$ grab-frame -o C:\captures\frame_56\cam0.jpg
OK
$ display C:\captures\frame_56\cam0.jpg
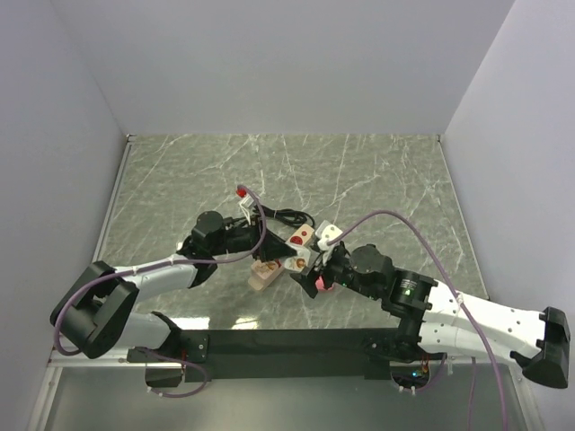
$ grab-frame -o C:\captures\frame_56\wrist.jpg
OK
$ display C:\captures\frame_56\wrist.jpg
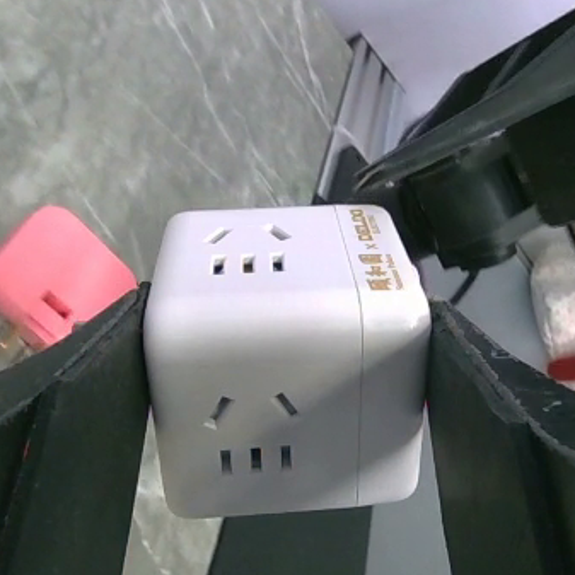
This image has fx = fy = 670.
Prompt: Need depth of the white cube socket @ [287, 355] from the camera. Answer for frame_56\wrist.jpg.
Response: 130mm

